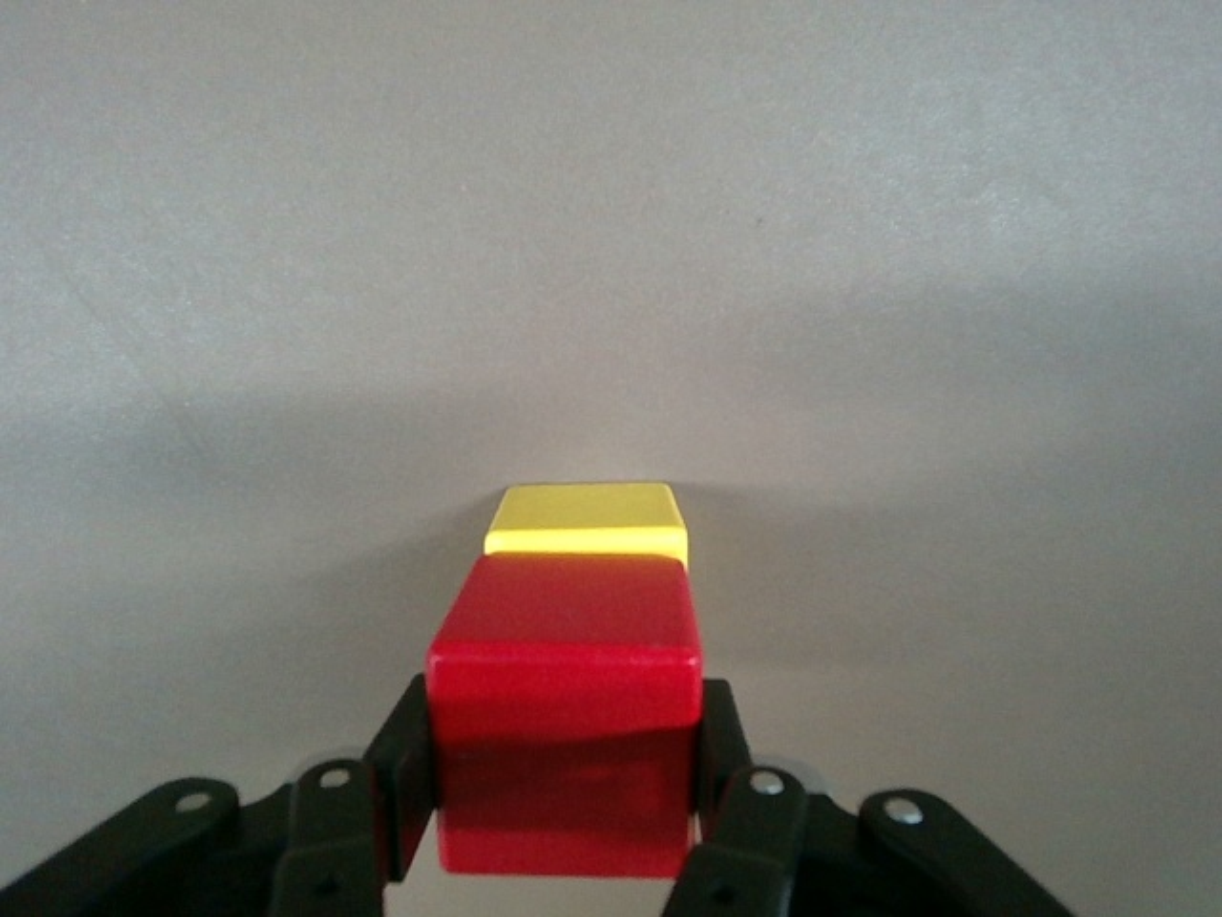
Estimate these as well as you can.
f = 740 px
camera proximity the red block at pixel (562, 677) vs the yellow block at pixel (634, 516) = The red block.
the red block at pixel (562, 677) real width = 2 in.
